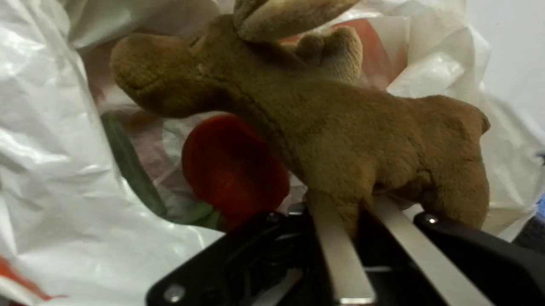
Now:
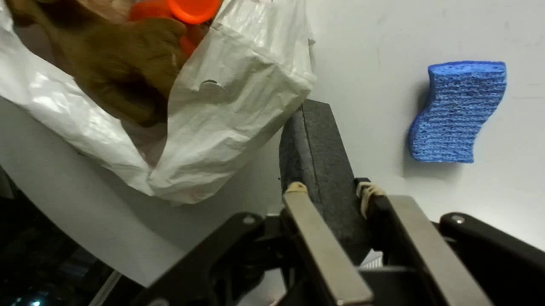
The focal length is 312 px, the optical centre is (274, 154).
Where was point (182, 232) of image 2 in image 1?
out of view
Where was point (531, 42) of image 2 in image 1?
out of view
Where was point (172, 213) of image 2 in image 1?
out of view
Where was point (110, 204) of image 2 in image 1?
out of view
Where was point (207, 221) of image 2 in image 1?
out of view
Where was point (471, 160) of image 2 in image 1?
out of view
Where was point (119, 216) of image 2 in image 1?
out of view
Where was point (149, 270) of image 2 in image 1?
out of view
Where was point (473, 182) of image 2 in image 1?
out of view
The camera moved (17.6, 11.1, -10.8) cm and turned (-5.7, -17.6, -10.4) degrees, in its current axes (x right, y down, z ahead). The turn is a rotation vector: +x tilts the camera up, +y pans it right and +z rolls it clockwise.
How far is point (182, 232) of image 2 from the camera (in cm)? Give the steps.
In image 1: out of view, so can't triangulate
Depth: about 56.1 cm
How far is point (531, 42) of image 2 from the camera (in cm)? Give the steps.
In image 1: out of view, so can't triangulate
Depth: about 28.6 cm
